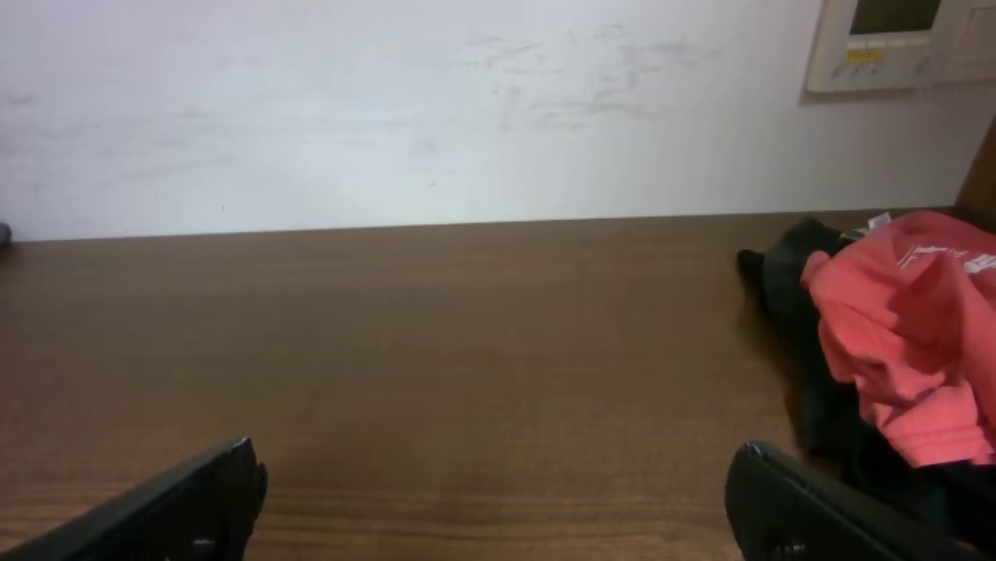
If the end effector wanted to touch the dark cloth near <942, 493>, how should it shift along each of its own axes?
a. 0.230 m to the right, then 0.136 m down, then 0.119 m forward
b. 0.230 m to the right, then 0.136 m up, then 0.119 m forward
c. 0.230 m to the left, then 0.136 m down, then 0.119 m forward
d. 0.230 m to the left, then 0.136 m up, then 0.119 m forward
a

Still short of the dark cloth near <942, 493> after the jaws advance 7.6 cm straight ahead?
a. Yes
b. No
a

